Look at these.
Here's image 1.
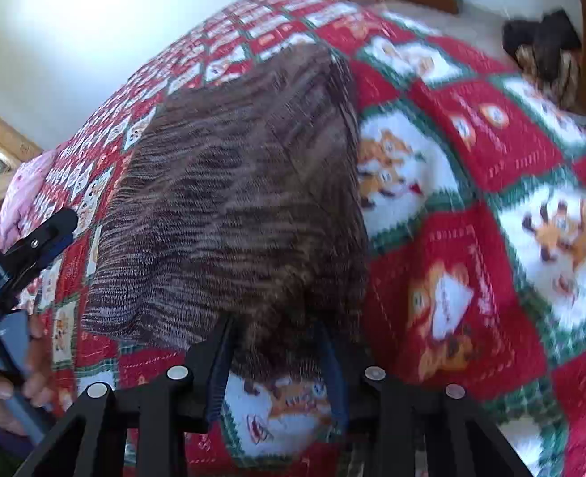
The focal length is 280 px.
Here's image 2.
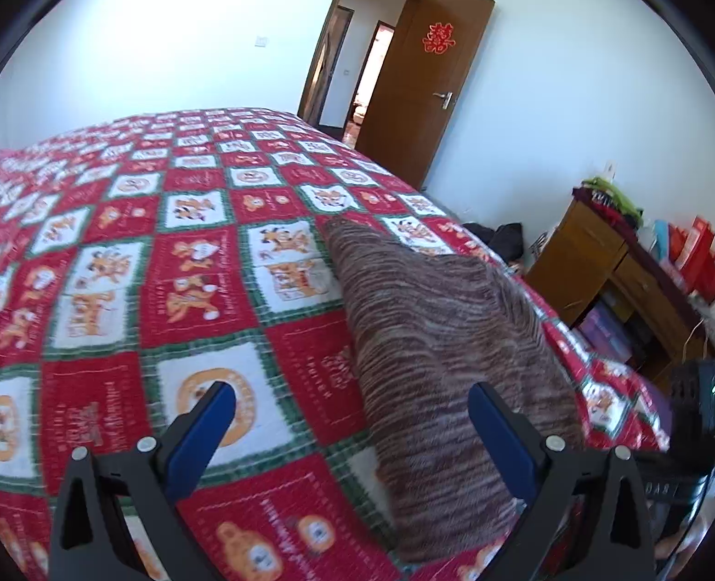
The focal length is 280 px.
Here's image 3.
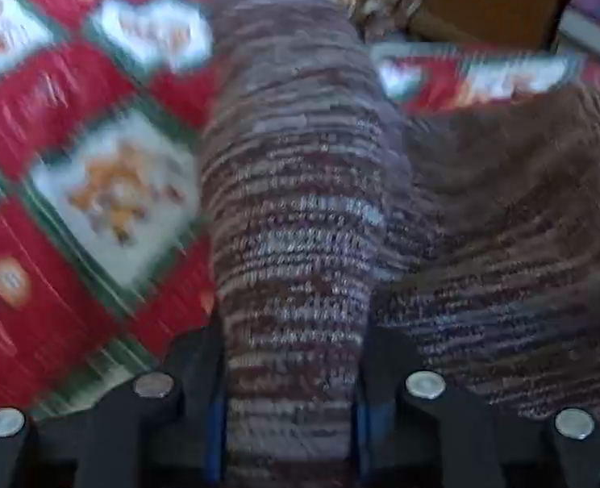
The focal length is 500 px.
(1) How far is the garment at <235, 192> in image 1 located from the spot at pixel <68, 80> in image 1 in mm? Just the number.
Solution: 2612
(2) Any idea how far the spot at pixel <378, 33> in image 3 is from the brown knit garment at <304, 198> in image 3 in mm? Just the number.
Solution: 1336
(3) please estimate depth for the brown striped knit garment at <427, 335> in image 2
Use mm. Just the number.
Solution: 185
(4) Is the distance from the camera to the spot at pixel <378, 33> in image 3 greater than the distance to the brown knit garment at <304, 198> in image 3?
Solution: yep
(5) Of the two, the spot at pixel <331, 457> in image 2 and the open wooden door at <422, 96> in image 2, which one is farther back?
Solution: open wooden door at <422, 96> in image 2
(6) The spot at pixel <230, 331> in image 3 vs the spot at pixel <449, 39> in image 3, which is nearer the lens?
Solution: spot at pixel <230, 331> in image 3
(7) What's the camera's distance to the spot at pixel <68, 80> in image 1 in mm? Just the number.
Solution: 1436
